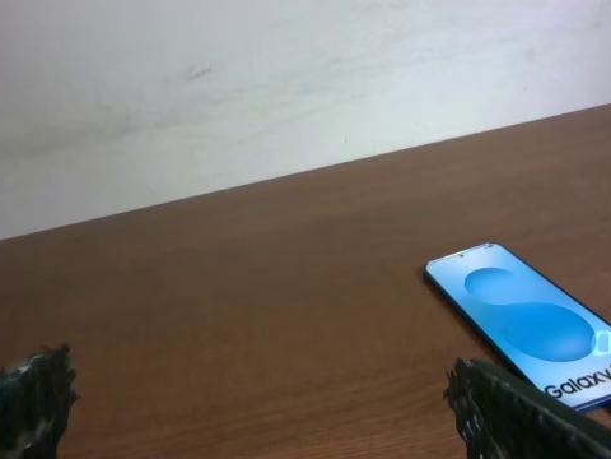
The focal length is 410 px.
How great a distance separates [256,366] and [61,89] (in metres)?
0.470

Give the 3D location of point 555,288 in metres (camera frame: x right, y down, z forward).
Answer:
(0.191, 0.046, 0.333)

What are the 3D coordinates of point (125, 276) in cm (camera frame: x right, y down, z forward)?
(-21.2, 5.5, 46.8)

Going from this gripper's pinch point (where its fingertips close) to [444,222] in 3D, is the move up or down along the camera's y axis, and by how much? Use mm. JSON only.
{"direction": "up", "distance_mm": 41}

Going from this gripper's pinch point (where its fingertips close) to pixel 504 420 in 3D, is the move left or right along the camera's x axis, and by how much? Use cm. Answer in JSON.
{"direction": "right", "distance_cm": 4.8}

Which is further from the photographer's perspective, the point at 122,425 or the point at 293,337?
the point at 293,337

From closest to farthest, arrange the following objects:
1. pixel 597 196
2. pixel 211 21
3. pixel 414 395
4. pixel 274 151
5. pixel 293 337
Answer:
pixel 414 395
pixel 293 337
pixel 597 196
pixel 211 21
pixel 274 151

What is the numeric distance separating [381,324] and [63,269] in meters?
0.411

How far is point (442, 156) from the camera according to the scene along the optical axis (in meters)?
0.600

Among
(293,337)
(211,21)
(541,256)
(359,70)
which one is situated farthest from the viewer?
(359,70)

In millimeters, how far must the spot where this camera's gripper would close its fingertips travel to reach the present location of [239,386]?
234

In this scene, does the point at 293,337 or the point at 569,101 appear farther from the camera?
the point at 569,101

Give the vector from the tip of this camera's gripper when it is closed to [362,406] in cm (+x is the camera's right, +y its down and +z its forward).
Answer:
(4.7, 8.5, 18.6)

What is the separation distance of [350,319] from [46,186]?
51.4cm

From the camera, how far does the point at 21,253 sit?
22.43 inches

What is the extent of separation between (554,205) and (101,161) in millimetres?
582

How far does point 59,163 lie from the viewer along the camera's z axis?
58.0 centimetres

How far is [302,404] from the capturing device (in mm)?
288

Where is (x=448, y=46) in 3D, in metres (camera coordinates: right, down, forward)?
(0.195, -0.251, 0.584)

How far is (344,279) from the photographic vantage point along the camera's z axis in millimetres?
399

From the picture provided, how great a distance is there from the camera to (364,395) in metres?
0.287

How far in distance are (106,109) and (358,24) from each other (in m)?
0.363

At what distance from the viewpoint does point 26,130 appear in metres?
0.553

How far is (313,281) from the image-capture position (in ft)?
1.328

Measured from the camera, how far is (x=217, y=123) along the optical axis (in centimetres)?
58.7

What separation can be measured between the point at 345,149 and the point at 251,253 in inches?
10.02

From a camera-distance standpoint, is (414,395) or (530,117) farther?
(530,117)
